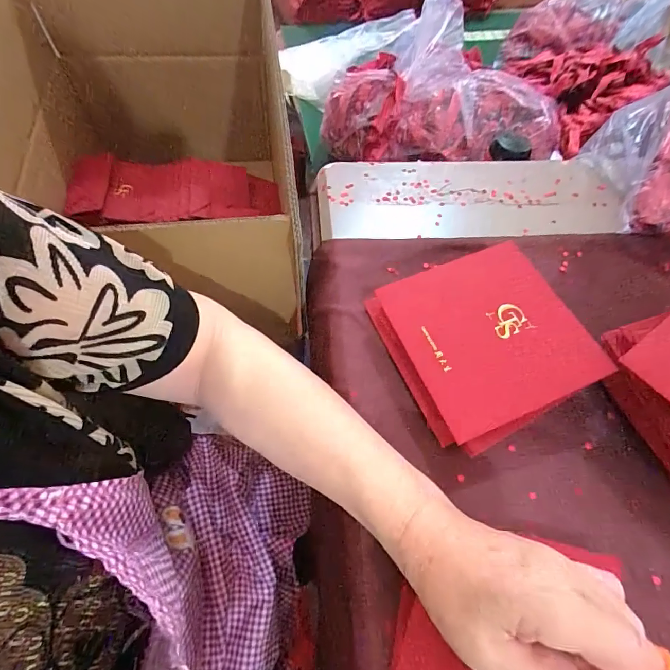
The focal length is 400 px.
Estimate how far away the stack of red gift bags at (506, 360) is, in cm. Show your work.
Opposite edges: (420, 271), (517, 430)
True size ≈ 15.5 cm
Apparent size = √((517 - 420)² + (430 - 271)²) = 186 px
Depth = focal length × true size / apparent size = 400 × 15.5 / 186 = 33.3 cm
